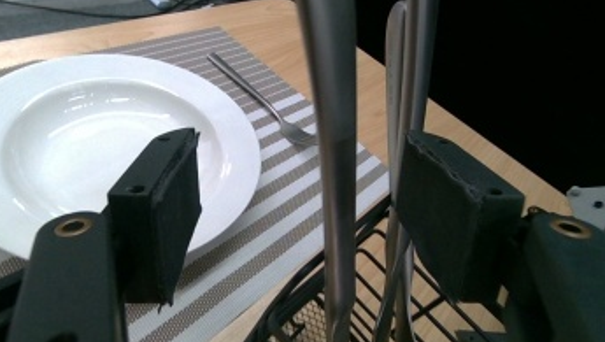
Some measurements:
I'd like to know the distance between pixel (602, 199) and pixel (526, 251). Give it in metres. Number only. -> 0.224
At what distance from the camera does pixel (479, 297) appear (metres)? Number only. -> 0.084
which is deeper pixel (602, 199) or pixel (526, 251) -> pixel (602, 199)
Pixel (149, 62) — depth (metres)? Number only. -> 0.337
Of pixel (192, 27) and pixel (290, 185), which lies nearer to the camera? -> pixel (290, 185)
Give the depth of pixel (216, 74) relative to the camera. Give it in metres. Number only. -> 0.415
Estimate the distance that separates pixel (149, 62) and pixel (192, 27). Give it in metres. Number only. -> 0.153
